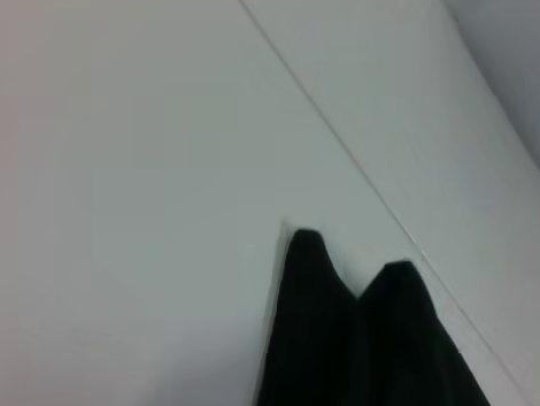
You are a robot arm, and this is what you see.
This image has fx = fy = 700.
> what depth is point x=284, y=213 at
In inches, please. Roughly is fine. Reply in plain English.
The camera is separated from point x=284, y=213 by 12 inches.
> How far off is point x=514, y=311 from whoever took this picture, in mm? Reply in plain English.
Point x=514, y=311 sits 569 millimeters from the camera.
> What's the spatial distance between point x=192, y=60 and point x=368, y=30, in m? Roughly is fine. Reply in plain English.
Measured in 3D, the distance from point x=192, y=60 to point x=368, y=30 is 0.29 meters.
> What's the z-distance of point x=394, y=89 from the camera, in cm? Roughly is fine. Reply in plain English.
Relative to the camera, point x=394, y=89 sits at a depth of 55 centimeters.
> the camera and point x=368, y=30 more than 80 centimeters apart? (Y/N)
N.
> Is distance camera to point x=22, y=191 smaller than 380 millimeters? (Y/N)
Y.
